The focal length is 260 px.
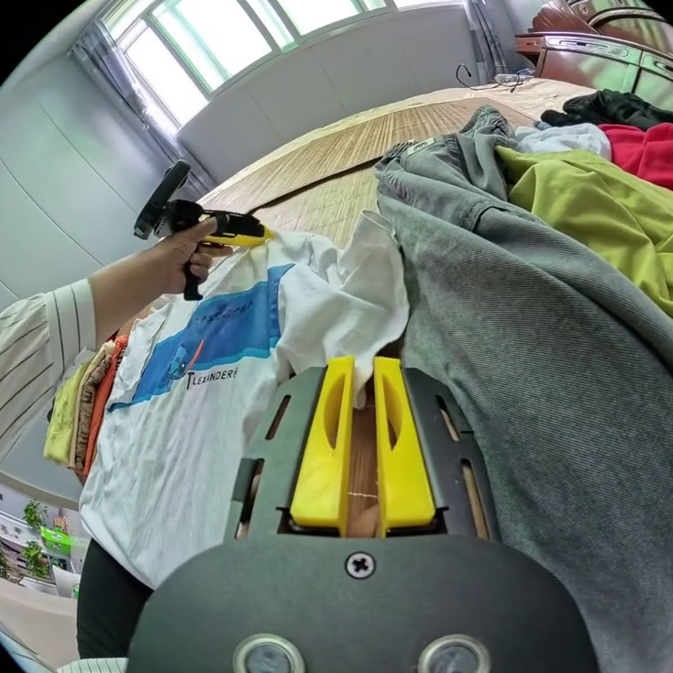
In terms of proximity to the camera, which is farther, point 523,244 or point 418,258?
point 418,258

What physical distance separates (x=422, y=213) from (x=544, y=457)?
0.595ft

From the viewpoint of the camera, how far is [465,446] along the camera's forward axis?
68 mm

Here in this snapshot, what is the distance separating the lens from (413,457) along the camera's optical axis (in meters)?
0.068

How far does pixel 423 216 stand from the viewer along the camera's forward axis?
0.177m

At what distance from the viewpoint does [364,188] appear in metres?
0.452

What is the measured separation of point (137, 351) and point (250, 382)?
455mm

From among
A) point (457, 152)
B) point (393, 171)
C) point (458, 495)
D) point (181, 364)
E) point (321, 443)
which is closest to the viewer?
point (458, 495)

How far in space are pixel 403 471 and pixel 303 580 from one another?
40mm

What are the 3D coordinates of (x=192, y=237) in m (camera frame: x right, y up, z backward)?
(-0.193, 0.135, -0.305)

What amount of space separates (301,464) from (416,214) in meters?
0.193

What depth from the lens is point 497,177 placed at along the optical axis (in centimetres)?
17.5

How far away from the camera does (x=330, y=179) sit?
0.560 metres

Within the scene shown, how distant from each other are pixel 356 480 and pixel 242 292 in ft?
1.075

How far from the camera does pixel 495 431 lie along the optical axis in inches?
3.98

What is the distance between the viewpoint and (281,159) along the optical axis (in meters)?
1.020

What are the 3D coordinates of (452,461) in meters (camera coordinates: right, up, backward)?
(0.034, -0.036, -0.064)

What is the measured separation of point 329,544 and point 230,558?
2.3 centimetres

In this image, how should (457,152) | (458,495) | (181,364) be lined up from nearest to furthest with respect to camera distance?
(458,495)
(457,152)
(181,364)

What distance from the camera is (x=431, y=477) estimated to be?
0.199ft

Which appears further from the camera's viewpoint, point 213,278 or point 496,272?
point 213,278

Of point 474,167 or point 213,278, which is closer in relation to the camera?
point 474,167

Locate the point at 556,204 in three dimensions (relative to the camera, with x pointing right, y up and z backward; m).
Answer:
(0.150, 0.102, -0.127)
